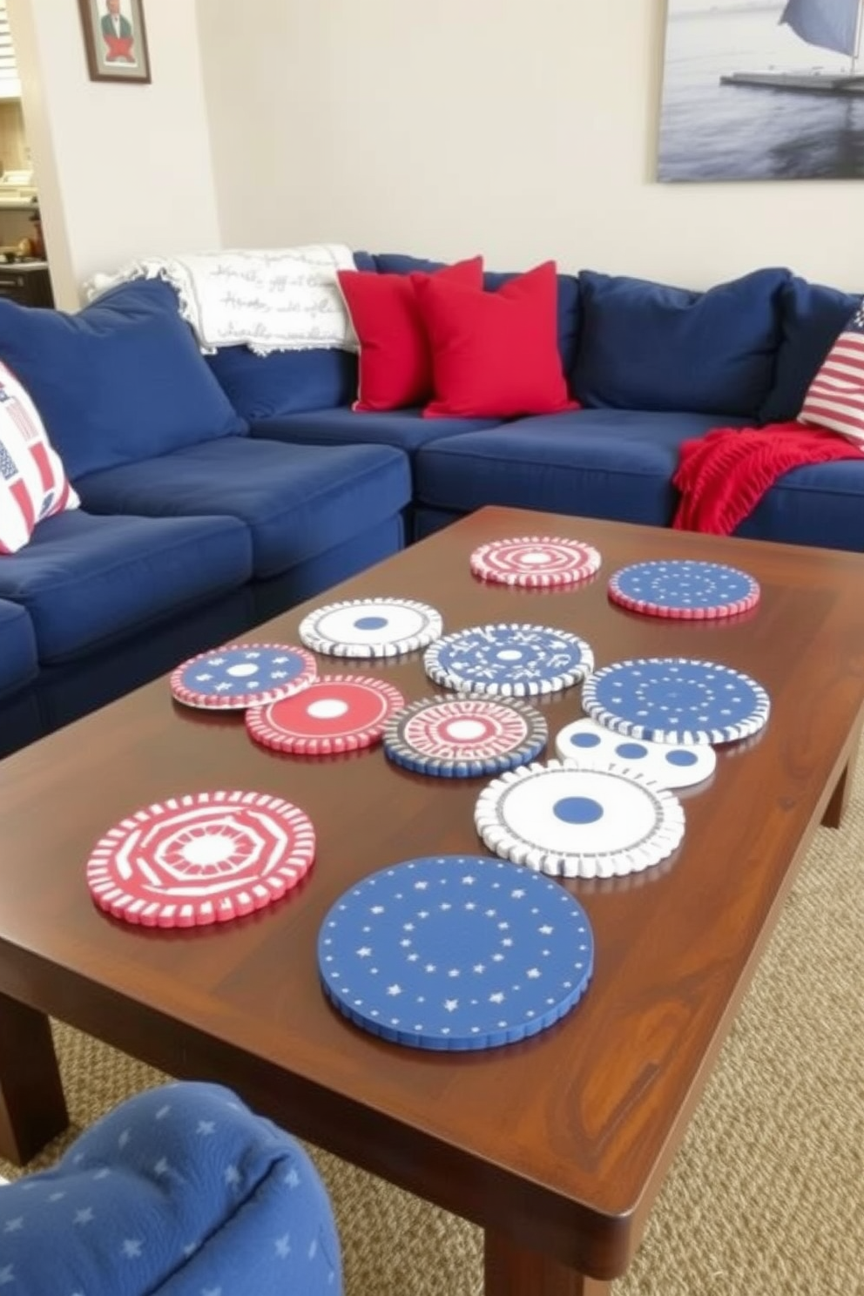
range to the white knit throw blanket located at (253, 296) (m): 4.187
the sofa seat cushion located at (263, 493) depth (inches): 133.4
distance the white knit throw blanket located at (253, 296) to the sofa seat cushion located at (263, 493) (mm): 991
